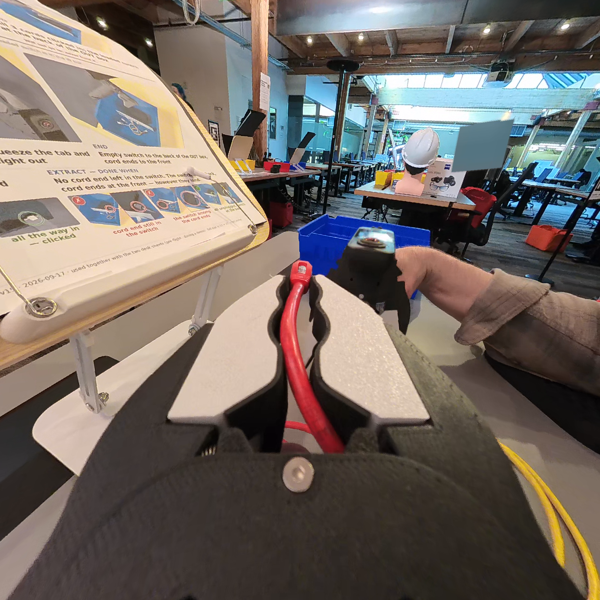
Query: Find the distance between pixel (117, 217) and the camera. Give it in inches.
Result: 7.7 in.
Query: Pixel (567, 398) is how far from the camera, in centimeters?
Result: 31.1 cm.
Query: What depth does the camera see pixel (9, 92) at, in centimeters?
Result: 17.9 cm.
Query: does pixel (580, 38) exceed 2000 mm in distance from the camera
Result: Yep.
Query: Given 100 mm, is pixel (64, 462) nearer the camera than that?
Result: Nope.
